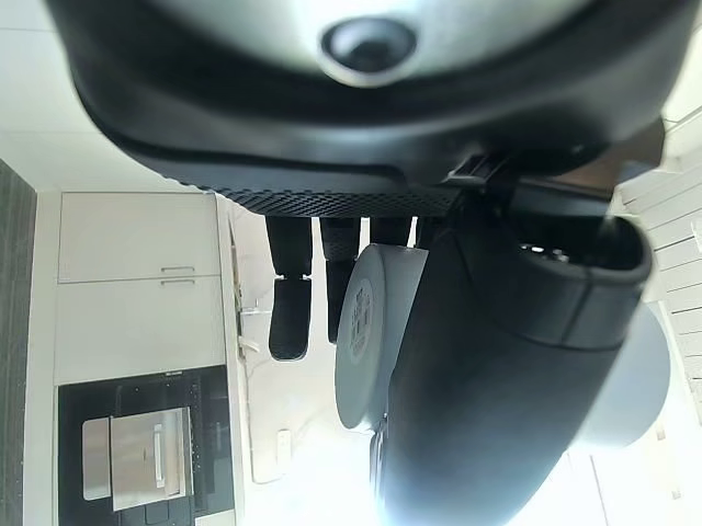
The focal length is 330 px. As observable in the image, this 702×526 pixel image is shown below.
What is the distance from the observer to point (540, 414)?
0.211ft

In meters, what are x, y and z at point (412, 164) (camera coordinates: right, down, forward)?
(0.008, -0.019, 0.057)

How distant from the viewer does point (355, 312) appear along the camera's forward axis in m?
0.121

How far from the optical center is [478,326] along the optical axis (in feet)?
0.202

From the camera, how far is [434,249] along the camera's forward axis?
6.8cm

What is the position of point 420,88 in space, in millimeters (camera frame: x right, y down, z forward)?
(8, -28, 49)

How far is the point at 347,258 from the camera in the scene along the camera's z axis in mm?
158

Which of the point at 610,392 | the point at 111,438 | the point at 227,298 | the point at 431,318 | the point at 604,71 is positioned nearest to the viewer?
the point at 604,71

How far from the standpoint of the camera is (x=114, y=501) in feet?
3.432

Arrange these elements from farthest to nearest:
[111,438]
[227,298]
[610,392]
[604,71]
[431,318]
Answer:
1. [227,298]
2. [111,438]
3. [610,392]
4. [431,318]
5. [604,71]

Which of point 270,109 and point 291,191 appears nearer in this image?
point 270,109

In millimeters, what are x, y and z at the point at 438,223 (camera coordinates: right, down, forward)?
(24, -18, 111)

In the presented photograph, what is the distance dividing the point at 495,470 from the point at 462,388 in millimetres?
21

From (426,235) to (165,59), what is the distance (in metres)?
0.093

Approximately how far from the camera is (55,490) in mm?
1173

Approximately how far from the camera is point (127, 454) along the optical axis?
42.65 inches

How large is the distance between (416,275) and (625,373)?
0.218 feet

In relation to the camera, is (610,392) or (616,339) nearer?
(616,339)

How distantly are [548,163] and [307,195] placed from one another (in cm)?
5.0

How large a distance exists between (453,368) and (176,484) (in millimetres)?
1404

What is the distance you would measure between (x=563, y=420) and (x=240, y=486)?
1.578 m

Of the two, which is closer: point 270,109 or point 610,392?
point 270,109

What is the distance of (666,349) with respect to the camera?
10.3 cm
